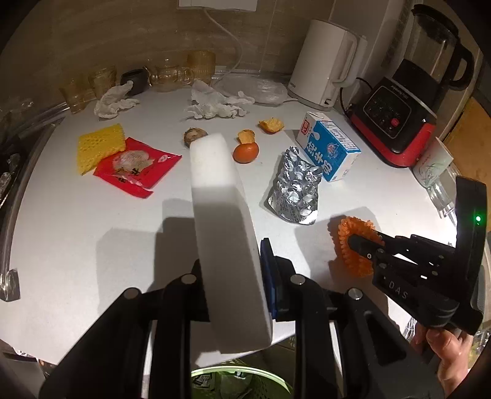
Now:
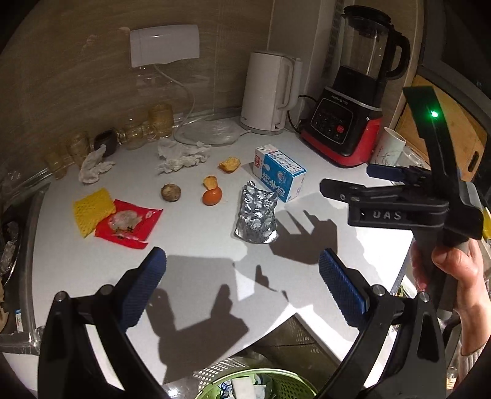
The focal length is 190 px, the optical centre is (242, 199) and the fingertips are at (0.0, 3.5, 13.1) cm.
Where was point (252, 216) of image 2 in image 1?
[289, 187]
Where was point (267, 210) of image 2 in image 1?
[309, 185]
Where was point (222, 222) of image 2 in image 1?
[251, 186]
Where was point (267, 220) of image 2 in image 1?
[306, 196]
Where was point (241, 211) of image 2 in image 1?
[279, 178]
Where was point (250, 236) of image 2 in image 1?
[283, 211]
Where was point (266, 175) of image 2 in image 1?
[313, 145]
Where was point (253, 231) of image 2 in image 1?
[288, 206]
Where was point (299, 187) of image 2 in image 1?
[347, 169]
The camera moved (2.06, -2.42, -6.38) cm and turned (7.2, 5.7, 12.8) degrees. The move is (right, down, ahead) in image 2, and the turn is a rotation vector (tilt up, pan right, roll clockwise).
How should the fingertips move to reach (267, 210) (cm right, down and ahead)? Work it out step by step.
Match in image 1: (309, 185)
Lens distortion: too large to triangulate
Estimated depth ≈ 32.1 cm
Right of the camera ≈ 4.4 cm
Down from the camera ≈ 1.8 cm
From the fingertips = (right, down, depth) - fingertips = (4.4, 1.8, 32.1) - (0.0, 3.5, 13.1) = (4.4, -1.7, 19.0) cm
Is that point where the fingertips would close? no
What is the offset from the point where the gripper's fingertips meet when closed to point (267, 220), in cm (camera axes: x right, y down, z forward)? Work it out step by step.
Match in image 1: (306, 196)
Lens distortion: too large to triangulate
Estimated depth ≈ 30.4 cm
Right of the camera = (x - centre x) × depth / focal length = (267 - 242) × 30.4 / 190 = 4.0 cm
Down from the camera = (y - centre y) × depth / focal length = (220 - 199) × 30.4 / 190 = 3.4 cm
From the fingertips = (right, down, depth) - fingertips = (4.0, 3.4, 30.4) - (0.0, 3.5, 13.1) = (4.0, -0.1, 17.3) cm
Is that point where the fingertips would close? no
